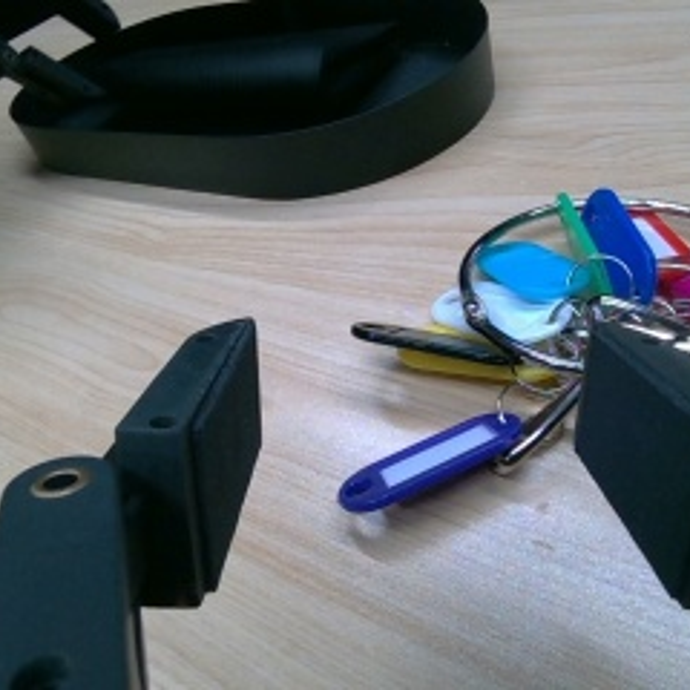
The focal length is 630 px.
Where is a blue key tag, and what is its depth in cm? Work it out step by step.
Location: (467, 447)
Edges: (340, 503), (518, 423)
Apparent span = sqrt((518 - 340)**2 + (503 - 423)**2) = 195 px
Real span ~ 4.6 cm
Depth = focal length * real span / apparent span = 630 * 4.6 / 195 = 14.9 cm
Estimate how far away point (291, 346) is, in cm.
20.4
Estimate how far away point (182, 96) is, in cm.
32.8
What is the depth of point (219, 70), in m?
0.310
